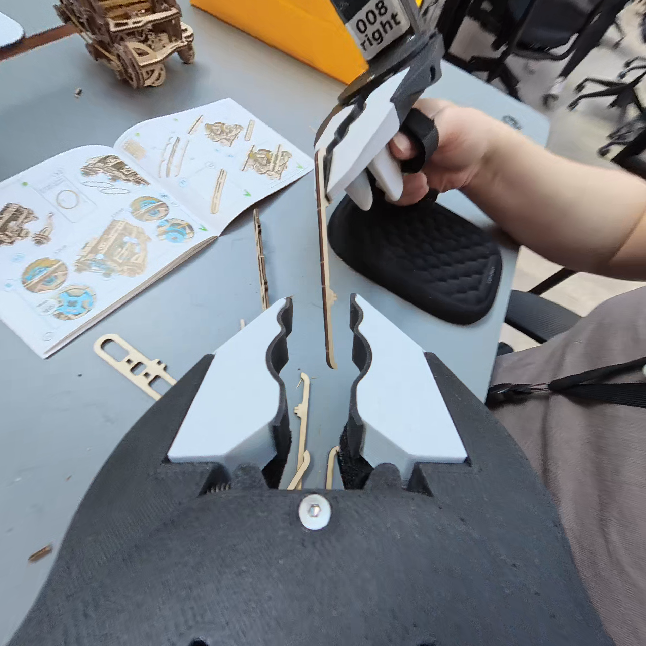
Say whether the long thin wooden strip at x=325, y=265 sits closer to the lens than the grey table at x=195, y=314 does.
Answer: yes
Tell me how much more distant the built wooden vehicle at x=133, y=38 is than the spot at x=361, y=169. Give it in cm. Leave out the unit.
Answer: 11.6
I want the one farther from the camera, the edge-on strip at x=260, y=258 or the spot at x=519, y=348.
Answer: spot at x=519, y=348
If I'm looking through this camera, how far away is the open instruction booklet at x=140, y=216 (cm)? Leave out the unit.
Answer: 23.0
what is distance of the spot at x=148, y=449 to the camera
Give it in cm. Leave out the unit.
Answer: 6.5
